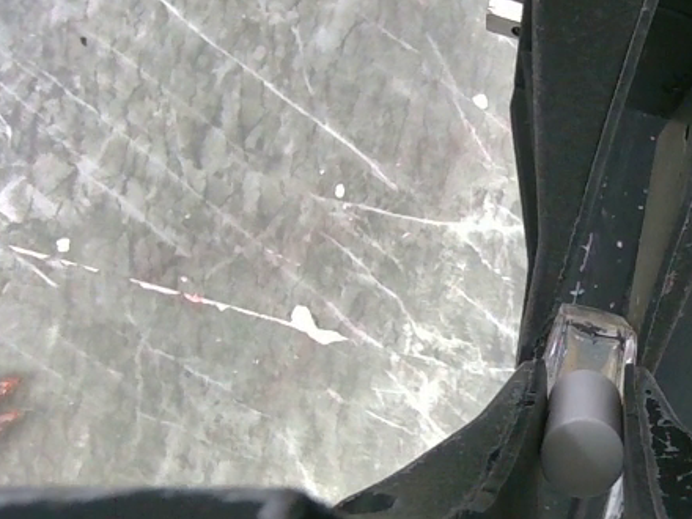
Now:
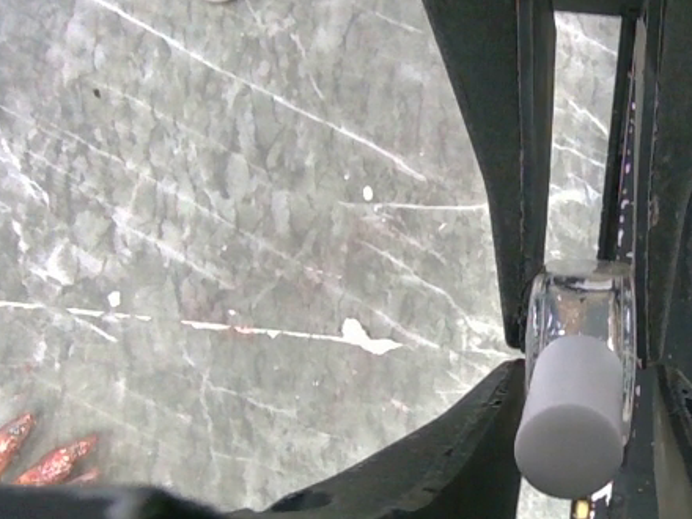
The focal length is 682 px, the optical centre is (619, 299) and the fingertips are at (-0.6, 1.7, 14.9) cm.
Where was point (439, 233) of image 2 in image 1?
[401, 241]
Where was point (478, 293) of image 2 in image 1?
[428, 303]
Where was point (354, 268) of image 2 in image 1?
[314, 258]
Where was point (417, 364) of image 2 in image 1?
[359, 359]
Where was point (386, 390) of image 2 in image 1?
[324, 379]
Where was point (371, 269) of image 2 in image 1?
[330, 263]
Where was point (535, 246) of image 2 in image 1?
[566, 291]
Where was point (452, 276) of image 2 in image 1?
[406, 282]
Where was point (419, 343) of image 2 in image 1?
[364, 340]
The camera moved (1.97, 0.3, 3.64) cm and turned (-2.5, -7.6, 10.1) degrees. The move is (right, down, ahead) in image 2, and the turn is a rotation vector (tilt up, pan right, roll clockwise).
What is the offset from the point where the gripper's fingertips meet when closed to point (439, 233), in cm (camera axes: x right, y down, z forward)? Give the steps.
In image 1: (401, 241)
Lens distortion: small
Corrected for the turn = (401, 241) rotated by (2.5, 7.6, -10.1) degrees = (487, 244)
Disparity in x = 487 - 439 = 48 px
Pixels from centre = 487 - 619 = -132 px
Depth = (focal length × move right - pixels from centre × move ahead) / disparity = (682 × 1.97 - (-132) × 3.64) / 48 = (1343.54 - (-480.48)) / 48 = 1824.02 / 48 = 38.0 cm
Right of the camera = (x - centre x) × depth / focal length = (439 - 619) × 38.0 / 682 = -10.0 cm
Down from the camera = (y - centre y) × depth / focal length = (233 - 299) × 38.0 / 682 = -3.7 cm
From the fingertips = (right, down, depth) - fingertips = (-10.0, -3.7, 38.0) - (-0.6, 1.7, 14.9) = (-9.4, -5.4, 23.1) cm
Would the fingertips close on that exact spot? no
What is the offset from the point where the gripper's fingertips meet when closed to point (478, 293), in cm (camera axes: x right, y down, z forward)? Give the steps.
In image 1: (428, 303)
Lens distortion: small
Corrected for the turn = (428, 303) rotated by (2.5, 7.6, -10.1) degrees = (523, 298)
Disparity in x = 523 - 478 = 45 px
Pixels from centre = 523 - 619 = -96 px
Depth = (focal length × move right - pixels from centre × move ahead) / disparity = (682 × 1.97 - (-96) × 3.64) / 45 = (1343.54 - (-349.44)) / 45 = 1692.98 / 45 = 37.6 cm
Right of the camera = (x - centre x) × depth / focal length = (478 - 619) × 37.6 / 682 = -7.8 cm
Down from the camera = (y - centre y) × depth / focal length = (293 - 299) × 37.6 / 682 = -0.3 cm
From the fingertips = (right, down, depth) - fingertips = (-7.8, -0.3, 37.6) - (-0.6, 1.7, 14.9) = (-7.2, -2.0, 22.7) cm
Would the fingertips close on that exact spot? no
